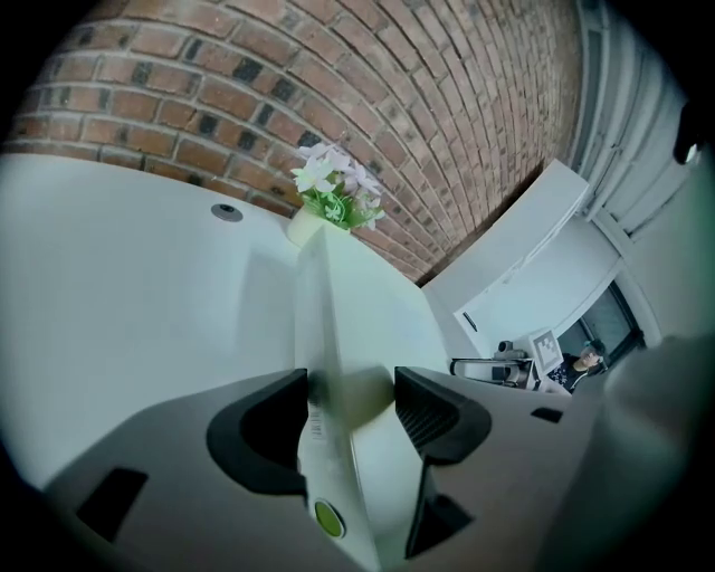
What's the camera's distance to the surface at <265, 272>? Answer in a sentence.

Relative to the camera, the surface at <265, 272> sits at a depth of 22.4 centimeters.

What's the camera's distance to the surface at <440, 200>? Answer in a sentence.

Relative to the camera, the surface at <440, 200> sits at a depth of 57.4 centimeters.

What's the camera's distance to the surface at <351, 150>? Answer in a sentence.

Relative to the camera, the surface at <351, 150> sits at a depth of 32.8 centimeters.

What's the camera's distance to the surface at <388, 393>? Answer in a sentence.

Relative to the camera, the surface at <388, 393> sits at a depth of 9.5 centimeters.

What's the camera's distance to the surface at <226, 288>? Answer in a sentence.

Relative to the camera, the surface at <226, 288> sits at a depth of 16.7 centimeters.

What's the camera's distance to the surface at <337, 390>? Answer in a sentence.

Relative to the camera, the surface at <337, 390> sits at a depth of 8.3 centimeters.

